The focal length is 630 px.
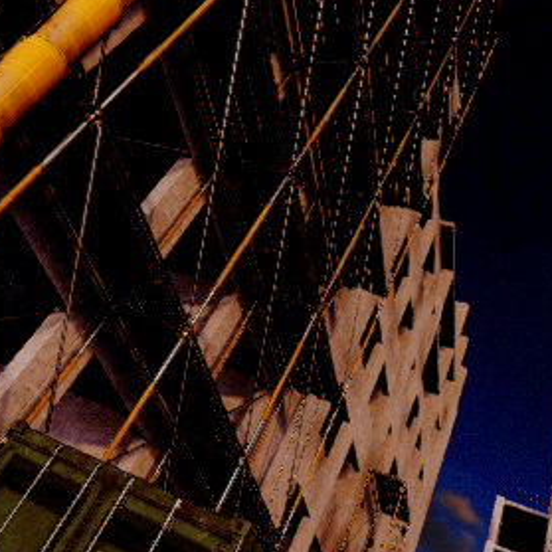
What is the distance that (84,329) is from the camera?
10.2m

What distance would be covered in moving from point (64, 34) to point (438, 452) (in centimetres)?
4696

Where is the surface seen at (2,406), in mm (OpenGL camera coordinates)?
(-3977, -1874, -8914)

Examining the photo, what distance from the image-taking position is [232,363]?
18.6 metres

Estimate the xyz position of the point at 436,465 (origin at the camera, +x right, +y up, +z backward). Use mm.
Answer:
(10965, -13223, -48252)

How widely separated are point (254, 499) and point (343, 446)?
12437mm

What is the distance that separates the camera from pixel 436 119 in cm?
2426

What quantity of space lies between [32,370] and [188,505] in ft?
17.8

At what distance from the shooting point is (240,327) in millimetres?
14914

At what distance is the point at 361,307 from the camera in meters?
24.2

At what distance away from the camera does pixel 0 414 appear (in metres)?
8.91

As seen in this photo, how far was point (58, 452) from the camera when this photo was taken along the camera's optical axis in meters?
5.34

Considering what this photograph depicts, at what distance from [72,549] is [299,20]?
12450mm

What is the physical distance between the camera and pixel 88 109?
6826mm

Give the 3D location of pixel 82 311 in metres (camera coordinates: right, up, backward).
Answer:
(-3.18, -0.56, -10.05)

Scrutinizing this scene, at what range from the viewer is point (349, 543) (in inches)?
1123
